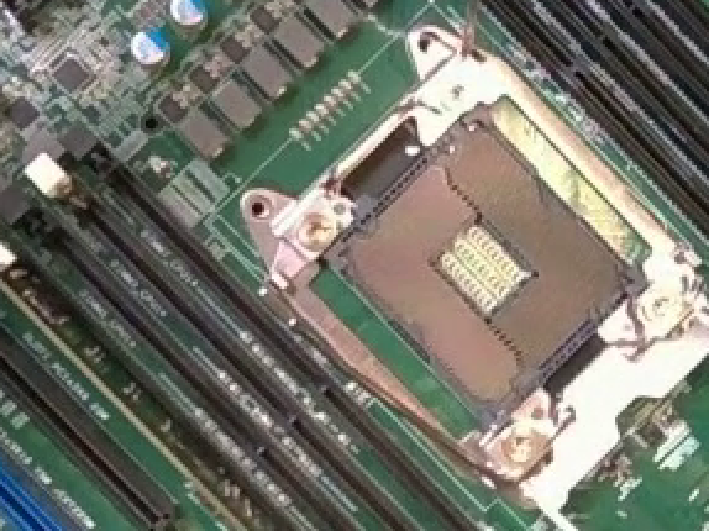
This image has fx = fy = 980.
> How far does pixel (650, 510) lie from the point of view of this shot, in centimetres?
25.3 centimetres.
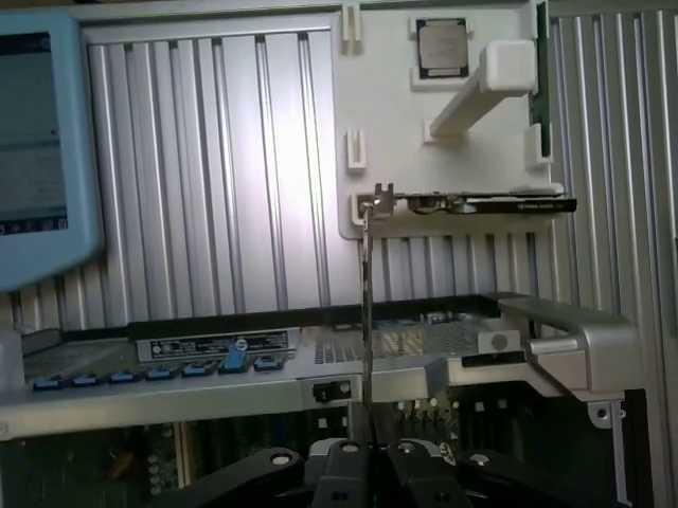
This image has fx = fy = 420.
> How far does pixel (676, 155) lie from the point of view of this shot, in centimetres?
39.9 centimetres.
